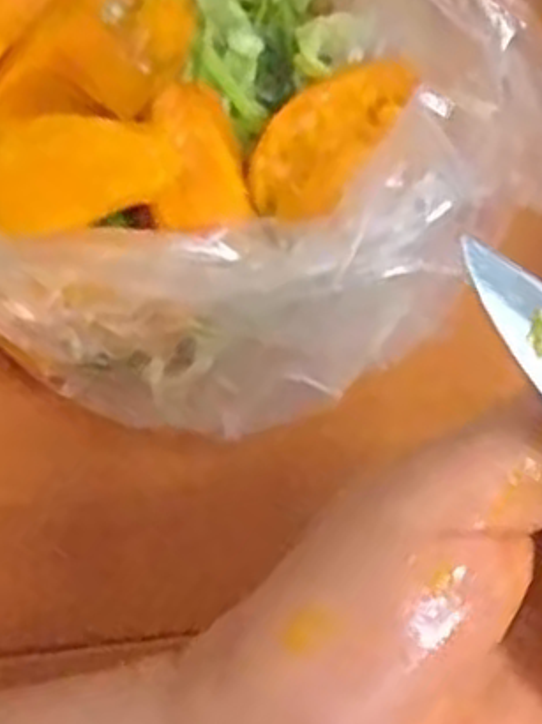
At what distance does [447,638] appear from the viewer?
207 mm

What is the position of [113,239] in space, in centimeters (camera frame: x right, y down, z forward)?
(-4.6, -3.5, 34.5)

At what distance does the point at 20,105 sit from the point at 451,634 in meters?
0.239

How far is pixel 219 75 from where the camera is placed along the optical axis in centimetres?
40.3

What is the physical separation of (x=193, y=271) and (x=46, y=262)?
0.043 meters

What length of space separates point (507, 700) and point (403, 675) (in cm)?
2.6

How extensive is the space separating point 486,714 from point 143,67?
239 mm

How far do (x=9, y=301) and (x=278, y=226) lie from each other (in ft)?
0.283

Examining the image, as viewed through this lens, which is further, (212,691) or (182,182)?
(182,182)

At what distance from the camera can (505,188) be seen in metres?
0.376

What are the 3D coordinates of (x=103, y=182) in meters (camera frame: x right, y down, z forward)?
(-0.053, -0.056, 0.371)

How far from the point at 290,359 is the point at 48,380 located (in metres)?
0.074

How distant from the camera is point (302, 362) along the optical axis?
35.4 cm

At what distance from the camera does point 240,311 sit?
35.1 cm

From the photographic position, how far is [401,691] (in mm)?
205

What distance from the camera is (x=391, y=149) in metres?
0.356

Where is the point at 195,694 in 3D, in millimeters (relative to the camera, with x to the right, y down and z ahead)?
(-14, 62, 214)

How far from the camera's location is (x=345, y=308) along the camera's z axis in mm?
352

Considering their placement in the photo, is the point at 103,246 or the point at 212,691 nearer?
the point at 212,691

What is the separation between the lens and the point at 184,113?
38.5 cm
